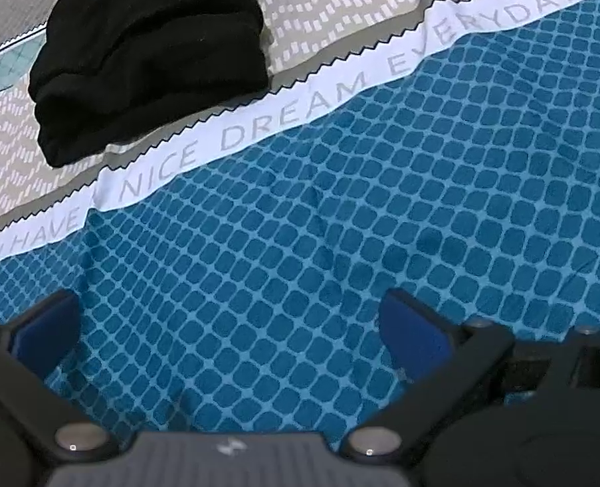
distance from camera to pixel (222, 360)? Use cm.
19.9
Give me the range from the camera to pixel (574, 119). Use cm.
18.9
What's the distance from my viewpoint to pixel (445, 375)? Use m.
0.080
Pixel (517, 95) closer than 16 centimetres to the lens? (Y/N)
N.
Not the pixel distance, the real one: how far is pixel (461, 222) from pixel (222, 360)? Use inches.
4.3
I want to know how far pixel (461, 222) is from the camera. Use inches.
7.4
